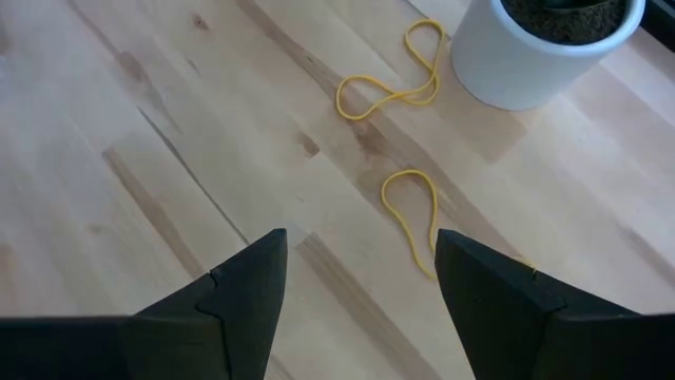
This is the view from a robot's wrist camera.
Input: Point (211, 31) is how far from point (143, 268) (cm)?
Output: ~19.7 cm
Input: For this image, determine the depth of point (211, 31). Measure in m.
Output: 0.287 m or so.
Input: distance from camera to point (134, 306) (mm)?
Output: About 239 mm.
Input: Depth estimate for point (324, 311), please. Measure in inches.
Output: It's about 9.3 in away.
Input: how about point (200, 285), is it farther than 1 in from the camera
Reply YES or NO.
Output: YES.
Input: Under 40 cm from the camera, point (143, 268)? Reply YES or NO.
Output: YES.
